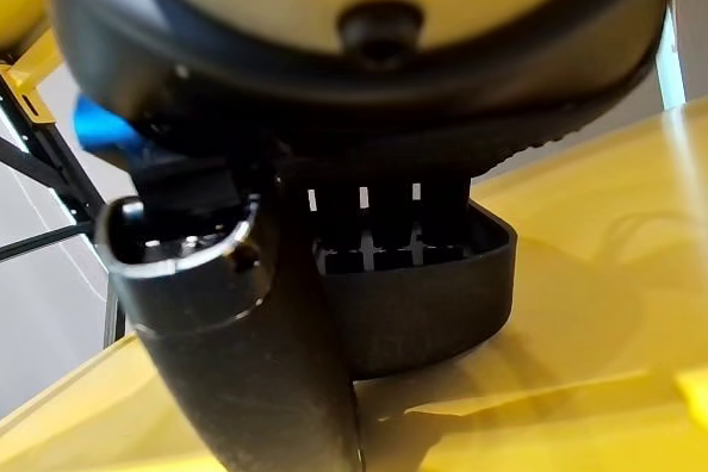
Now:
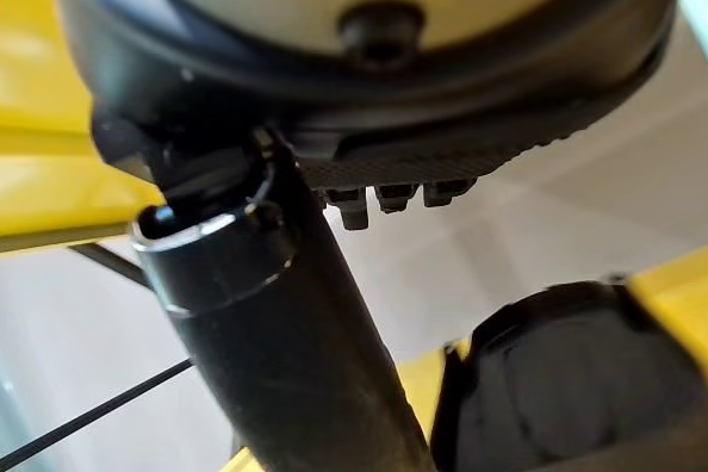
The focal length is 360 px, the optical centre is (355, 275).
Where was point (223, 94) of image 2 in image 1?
on the gripper
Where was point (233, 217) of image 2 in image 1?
moved
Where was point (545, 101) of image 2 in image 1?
on the gripper
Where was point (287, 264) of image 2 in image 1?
on the gripper
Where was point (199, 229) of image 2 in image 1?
moved
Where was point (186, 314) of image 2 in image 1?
on the gripper
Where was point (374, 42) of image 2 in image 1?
on the gripper
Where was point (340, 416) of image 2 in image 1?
on the gripper
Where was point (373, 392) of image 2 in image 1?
on the gripper
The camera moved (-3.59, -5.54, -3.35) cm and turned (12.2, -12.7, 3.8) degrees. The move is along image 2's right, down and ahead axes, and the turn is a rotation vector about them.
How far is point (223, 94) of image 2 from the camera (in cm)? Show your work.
Same point in image 1: it moves with the camera, so can't triangulate
Depth ≈ 5.1 cm
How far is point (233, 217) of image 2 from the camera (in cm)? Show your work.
Same point in image 1: it moved, so can't triangulate
Depth ≈ 5.4 cm
